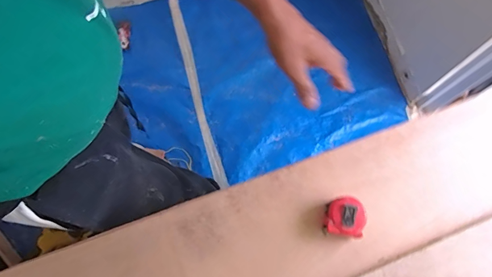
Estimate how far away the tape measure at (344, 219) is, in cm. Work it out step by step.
Endpoints: (324, 217), (366, 217)
Physical span ~ 6.8 cm
Span in pixels = 366 - 324 = 42 px
Focal length ~ 360 px
Distance = focal length * physical span / span in pixels = 360 * 6.8 / 42 = 58.3 cm
